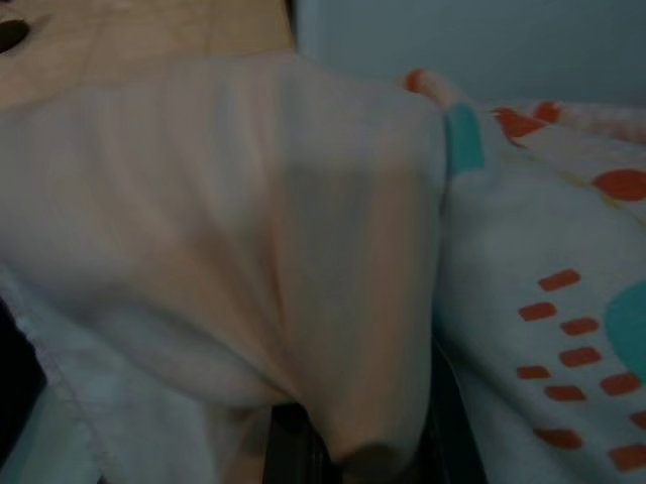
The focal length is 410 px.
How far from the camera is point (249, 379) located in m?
0.070

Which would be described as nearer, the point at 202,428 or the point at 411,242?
the point at 411,242

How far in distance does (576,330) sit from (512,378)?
1.6 cm

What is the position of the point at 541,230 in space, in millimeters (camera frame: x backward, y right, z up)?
(-88, 46, 2)

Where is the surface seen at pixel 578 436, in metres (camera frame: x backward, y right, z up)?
(-0.073, 0.045, -0.035)

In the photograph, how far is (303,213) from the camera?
0.070 metres

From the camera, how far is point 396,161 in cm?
7.8

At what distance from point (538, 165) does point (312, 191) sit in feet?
0.195

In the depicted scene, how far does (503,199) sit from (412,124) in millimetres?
26

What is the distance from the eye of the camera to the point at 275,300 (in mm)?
69

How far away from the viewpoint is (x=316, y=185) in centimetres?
7.4

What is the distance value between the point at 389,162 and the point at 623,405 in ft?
0.200

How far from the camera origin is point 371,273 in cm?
6.6

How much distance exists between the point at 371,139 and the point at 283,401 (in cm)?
5.1

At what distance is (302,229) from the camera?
0.069 m

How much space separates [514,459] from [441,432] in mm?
24

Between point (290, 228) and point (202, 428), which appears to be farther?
point (202, 428)

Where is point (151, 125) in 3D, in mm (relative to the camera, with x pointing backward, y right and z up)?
(-91, -39, 26)

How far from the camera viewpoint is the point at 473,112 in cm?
10.1

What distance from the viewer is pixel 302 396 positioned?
2.55 inches
